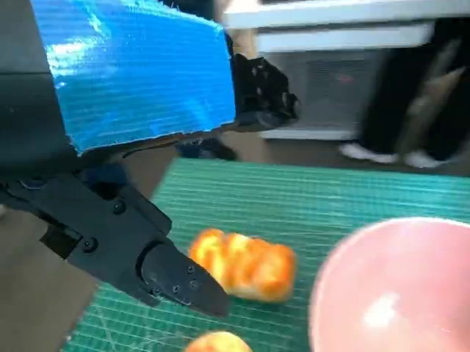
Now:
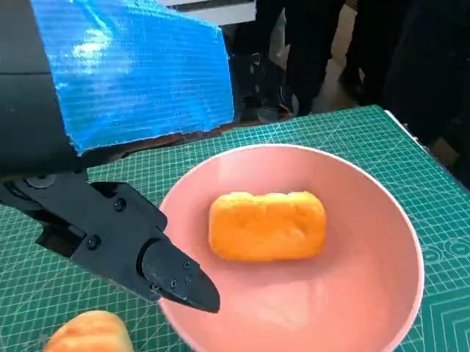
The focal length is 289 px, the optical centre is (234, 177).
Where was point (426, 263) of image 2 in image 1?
out of view
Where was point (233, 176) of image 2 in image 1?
[401, 242]
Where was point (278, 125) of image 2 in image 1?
[445, 179]
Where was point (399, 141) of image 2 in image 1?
out of view
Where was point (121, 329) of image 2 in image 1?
out of view
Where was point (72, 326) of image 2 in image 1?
[209, 343]
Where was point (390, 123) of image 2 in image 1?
out of view
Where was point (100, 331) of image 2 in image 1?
out of view
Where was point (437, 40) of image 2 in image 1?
out of view
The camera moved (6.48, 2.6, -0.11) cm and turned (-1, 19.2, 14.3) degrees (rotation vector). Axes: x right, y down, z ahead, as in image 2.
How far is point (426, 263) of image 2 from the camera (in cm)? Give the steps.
Match in image 1: out of view, so can't triangulate
Estimated depth ~ 28.8 cm
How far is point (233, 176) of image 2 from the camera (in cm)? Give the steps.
Match in image 1: (401, 242)
Lens distortion: small
Corrected for the turn = (401, 242) rotated by (1, -19.2, -14.3) degrees = (298, 202)
Parallax in x = 298 - 233 = 65 px
Pixels from centre = 298 - 234 = 64 px
Depth = (focal length * move right - pixels from centre * move ahead) / parallax = (289 * 6.48 - 64 * (-0.11)) / 65 = (1872.72 - (-7.04)) / 65 = 1879.76 / 65 = 28.9 cm
